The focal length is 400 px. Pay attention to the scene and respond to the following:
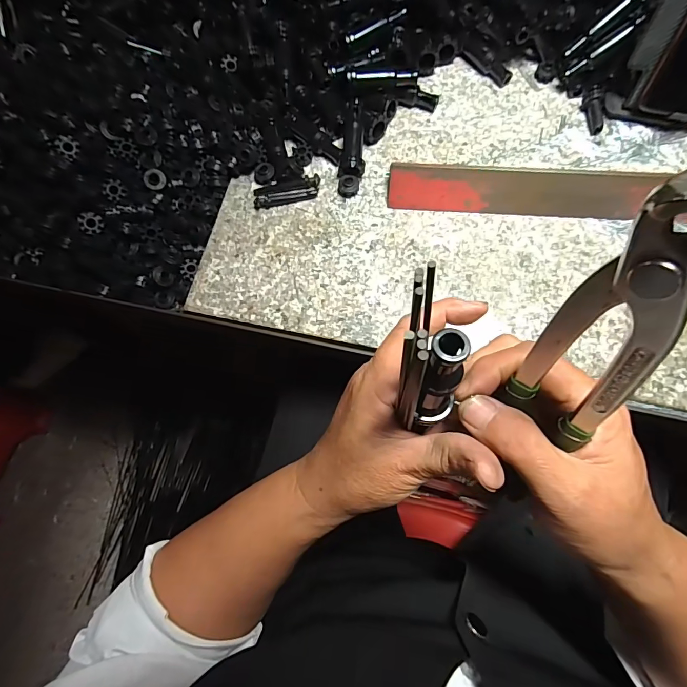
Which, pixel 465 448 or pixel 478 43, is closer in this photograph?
pixel 465 448

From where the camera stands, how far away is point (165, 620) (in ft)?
0.769

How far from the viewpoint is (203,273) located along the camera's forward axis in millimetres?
354

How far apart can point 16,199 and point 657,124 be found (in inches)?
22.89

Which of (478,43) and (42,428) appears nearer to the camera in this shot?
(478,43)

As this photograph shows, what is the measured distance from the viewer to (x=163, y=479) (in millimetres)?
1094

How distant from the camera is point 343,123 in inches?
14.39

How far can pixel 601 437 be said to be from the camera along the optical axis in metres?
0.174

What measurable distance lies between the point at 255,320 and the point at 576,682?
0.306 metres

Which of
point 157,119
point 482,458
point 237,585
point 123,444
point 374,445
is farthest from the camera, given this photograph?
point 123,444

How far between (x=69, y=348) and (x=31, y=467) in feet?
1.202

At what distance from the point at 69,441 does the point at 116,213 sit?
1085 mm

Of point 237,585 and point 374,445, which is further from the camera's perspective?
point 237,585

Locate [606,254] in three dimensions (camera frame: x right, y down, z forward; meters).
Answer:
(0.219, -0.074, 0.331)

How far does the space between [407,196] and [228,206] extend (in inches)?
6.56

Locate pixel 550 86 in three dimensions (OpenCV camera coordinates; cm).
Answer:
(20.4, -25.3, 39.2)

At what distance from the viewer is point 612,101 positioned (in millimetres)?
370

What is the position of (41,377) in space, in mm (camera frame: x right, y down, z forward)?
(-816, 91, 1076)

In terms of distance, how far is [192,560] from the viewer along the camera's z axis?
0.807 ft

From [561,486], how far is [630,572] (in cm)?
6.6

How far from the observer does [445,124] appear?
385 mm

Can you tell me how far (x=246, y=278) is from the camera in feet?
1.143

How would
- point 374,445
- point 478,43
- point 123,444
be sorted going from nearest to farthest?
point 374,445
point 478,43
point 123,444
